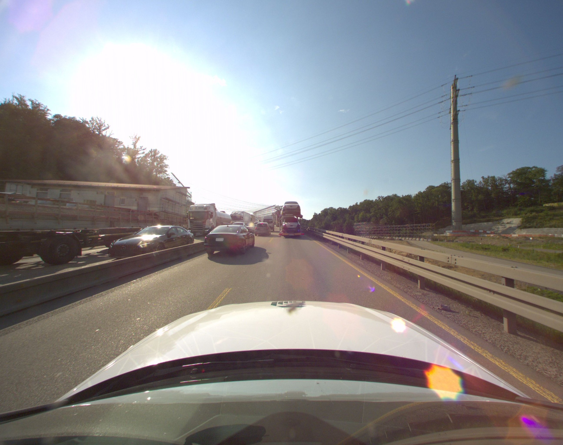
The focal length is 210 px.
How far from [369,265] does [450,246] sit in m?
87.0

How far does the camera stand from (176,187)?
39.5 m

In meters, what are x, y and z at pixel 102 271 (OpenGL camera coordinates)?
(-4.73, -1.29, -5.45)

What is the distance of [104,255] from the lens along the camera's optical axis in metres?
10.2

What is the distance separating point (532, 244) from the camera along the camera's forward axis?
256 feet

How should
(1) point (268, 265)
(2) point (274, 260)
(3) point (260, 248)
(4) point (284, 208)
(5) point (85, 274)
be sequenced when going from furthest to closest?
(4) point (284, 208) > (3) point (260, 248) > (2) point (274, 260) > (1) point (268, 265) > (5) point (85, 274)

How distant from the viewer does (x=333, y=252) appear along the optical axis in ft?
35.1

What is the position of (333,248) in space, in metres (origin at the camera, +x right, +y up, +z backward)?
(2.85, -1.59, -12.61)

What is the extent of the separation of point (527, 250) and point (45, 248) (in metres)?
105

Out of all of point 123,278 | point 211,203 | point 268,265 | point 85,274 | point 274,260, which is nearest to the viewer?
point 85,274

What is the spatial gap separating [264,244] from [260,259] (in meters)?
6.40

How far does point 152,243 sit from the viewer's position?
29.6ft

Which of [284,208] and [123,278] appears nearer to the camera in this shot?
[123,278]

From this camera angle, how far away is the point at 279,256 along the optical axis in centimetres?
970

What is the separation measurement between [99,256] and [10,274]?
3.70 m

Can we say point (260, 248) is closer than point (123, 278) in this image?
No

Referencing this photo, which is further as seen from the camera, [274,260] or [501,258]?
[501,258]

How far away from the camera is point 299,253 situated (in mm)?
10391

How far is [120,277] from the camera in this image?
5.96 metres

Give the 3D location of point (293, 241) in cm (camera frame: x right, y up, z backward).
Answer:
(62, -162, -1675)

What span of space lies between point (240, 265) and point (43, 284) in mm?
4732

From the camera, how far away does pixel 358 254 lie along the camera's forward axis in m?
10.5

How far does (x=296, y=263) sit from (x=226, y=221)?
87.3ft
